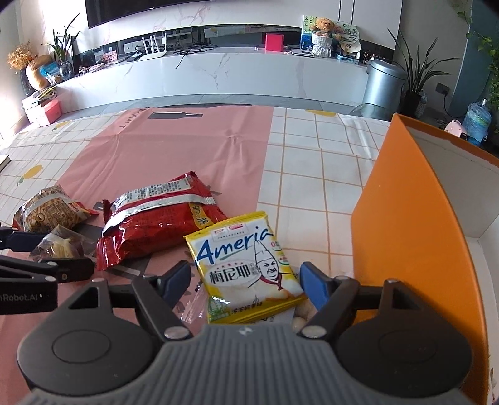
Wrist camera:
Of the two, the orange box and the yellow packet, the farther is the yellow packet.
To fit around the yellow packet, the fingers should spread 6 cm.
